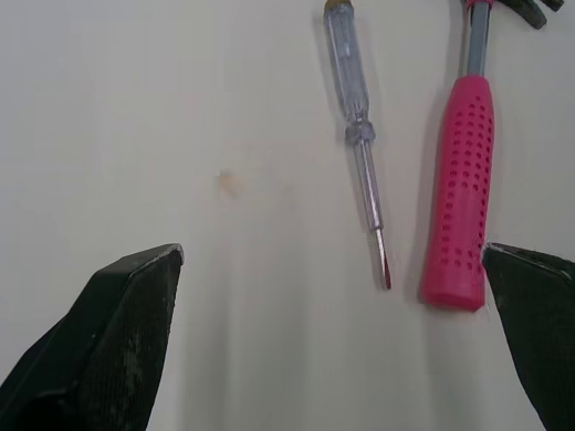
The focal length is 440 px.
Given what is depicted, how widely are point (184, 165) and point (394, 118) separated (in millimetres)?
93

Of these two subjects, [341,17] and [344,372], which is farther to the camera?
[341,17]

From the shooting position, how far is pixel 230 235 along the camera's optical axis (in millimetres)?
172

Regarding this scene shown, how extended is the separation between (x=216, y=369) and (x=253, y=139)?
0.092 m

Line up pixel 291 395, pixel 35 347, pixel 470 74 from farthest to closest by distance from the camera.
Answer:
pixel 470 74
pixel 291 395
pixel 35 347

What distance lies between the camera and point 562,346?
71 mm

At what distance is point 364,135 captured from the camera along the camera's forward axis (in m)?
0.183

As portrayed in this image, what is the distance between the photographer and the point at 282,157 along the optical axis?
183mm

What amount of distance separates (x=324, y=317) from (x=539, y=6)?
0.635 feet

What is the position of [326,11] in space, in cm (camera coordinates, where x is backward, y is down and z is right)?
(-19.8, -9.3, 1.8)

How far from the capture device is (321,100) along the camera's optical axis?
0.630ft

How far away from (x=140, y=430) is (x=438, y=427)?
0.127 m

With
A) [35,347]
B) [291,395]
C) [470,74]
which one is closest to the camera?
[35,347]

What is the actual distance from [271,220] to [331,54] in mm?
84

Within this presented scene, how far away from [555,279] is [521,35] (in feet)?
0.612

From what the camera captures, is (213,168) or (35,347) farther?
(213,168)

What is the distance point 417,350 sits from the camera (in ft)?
0.555

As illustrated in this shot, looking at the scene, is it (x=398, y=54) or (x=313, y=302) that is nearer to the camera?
(x=313, y=302)

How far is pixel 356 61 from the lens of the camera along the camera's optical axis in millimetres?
194

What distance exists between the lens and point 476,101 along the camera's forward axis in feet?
0.600

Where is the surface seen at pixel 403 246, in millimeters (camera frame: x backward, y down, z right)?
(-176, 13, 47)

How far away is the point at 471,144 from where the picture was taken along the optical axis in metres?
0.177

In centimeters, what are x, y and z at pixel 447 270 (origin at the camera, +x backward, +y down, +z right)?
(-16.4, 2.1, 6.1)
